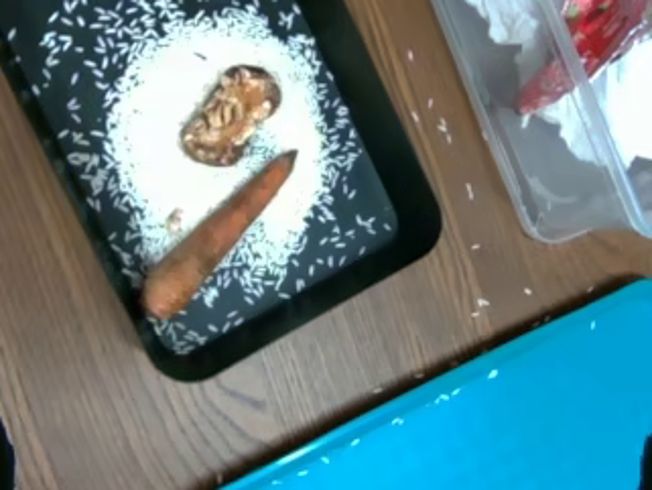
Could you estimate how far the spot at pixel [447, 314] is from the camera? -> Its depth is about 440 mm.
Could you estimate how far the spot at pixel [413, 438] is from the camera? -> Its depth is about 426 mm.
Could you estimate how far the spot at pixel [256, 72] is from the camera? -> Its depth is about 382 mm.
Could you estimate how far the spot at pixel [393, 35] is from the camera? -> Its depth is about 433 mm.
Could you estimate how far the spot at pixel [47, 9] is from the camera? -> Its depth is about 360 mm.
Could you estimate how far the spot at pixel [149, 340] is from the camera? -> Its depth is about 362 mm.
